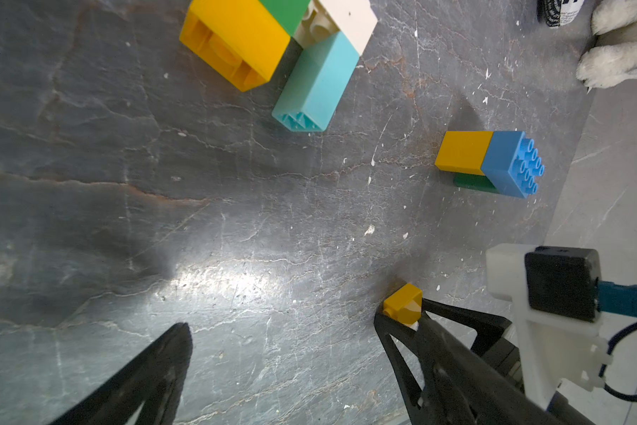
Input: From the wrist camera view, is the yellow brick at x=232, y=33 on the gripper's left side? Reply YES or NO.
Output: YES
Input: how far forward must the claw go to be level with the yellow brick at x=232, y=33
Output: 36 millimetres
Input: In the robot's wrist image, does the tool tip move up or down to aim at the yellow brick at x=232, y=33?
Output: up
